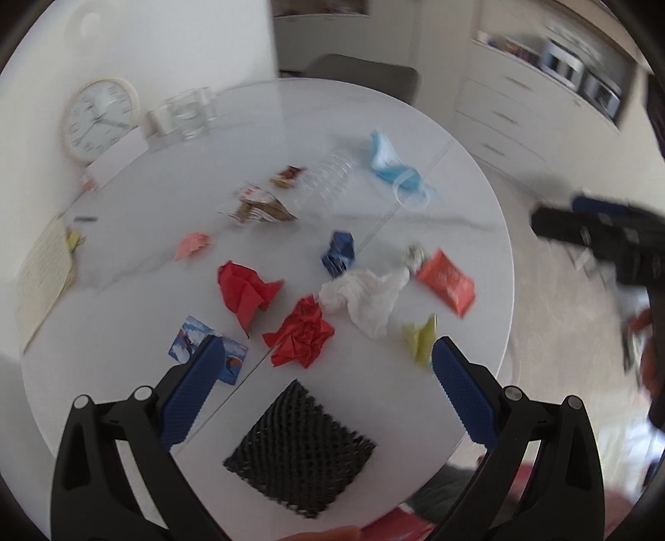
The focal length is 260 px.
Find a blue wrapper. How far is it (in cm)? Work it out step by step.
Position in the image: (338, 253)
Edge pixels: (331, 275), (349, 233)
Size in pixels = sqrt((349 - 331)^2 + (275 - 233)^2) = 46 px
Actual size ≈ 5.8 cm
Depth = focal length * actual size / size in pixels = 260 * 5.8 / 46 = 32.8 cm
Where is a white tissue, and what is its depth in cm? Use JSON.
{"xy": [365, 298], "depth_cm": 29.6}
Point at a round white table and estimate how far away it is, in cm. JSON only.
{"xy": [124, 258], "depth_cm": 35.4}
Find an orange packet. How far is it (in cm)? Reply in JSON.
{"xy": [447, 285], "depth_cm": 29.0}
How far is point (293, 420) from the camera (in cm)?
22.2
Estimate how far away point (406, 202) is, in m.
0.390
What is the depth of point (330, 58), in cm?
72.3
